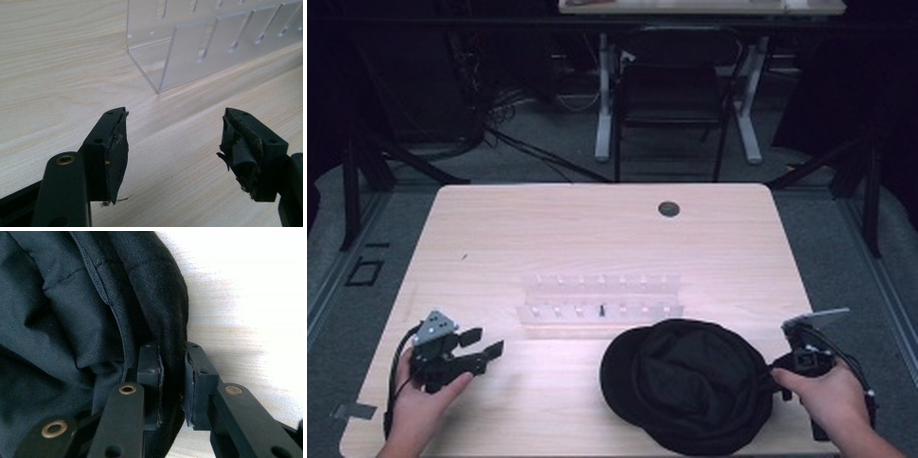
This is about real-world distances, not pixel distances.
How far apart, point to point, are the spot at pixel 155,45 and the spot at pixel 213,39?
roughly 7.9 cm

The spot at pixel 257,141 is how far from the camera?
Estimated at 7.4 cm.

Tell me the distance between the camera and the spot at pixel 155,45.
Roughly 22.4 cm from the viewpoint.

